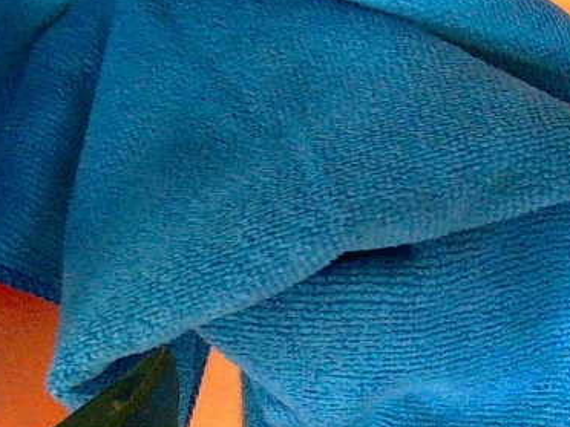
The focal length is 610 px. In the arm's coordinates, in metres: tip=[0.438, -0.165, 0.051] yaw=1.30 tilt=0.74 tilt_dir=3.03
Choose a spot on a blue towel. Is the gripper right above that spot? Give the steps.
Blue towel: pixel (213, 101)
Spot straight below the gripper: (428, 364)
Offset right in the image ≈ -0.054 m
Offset up in the image ≈ 0.062 m
Image right, in the arm's axes = (cos(yaw), sin(yaw)) = (cos(1.30), sin(1.30)) = (0.267, 0.964)
Image up, in the arm's axes = (-sin(yaw), cos(yaw)) = (-0.964, 0.267)
Move = offset right × image right + offset up × image up = -0.054 × (0.267, 0.964) + 0.062 × (-0.964, 0.267) = (-0.074, -0.036) m
Goal = tip + move = (0.438, -0.165) + (-0.074, -0.036) = (0.364, -0.201) m
Length of the move = √((-0.074)² + (-0.036)²) = 0.082 m
Lined up (within 0.02 m)? 0.082 ≥ 0.02, so no
